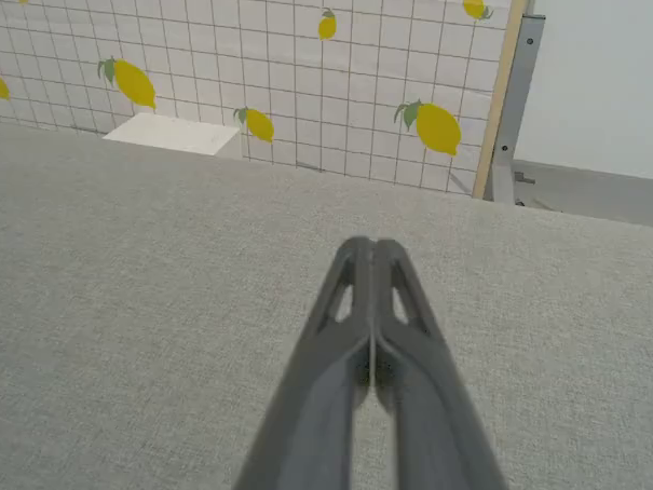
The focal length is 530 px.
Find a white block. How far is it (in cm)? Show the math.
Position in the image: (158, 131)
Edges: (121, 125), (240, 144)
Size in pixels = √((240 − 121)² + (144 − 125)²) = 121 px
Real size ≈ 23.2 cm
Distance from the camera = focal length × real size / size in pixels = 530 × 23.2 / 121 = 101.6 cm
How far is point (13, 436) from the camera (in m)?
0.234
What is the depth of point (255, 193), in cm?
42.1
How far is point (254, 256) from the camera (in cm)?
35.3
